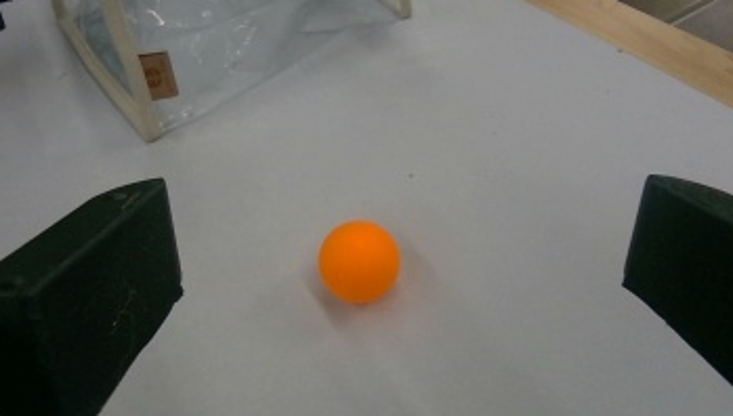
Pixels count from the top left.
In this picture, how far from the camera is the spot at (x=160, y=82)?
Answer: 292 millimeters
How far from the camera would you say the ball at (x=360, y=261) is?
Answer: 210 millimeters
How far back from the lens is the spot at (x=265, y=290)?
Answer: 240 millimeters
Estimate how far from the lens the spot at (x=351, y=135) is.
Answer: 309 millimeters
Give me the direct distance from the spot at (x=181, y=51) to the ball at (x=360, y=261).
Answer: 274 millimeters
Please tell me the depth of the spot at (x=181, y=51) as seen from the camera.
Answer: 377 millimeters
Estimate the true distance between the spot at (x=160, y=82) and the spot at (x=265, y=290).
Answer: 156 millimeters
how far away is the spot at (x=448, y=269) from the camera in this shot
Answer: 244 millimeters
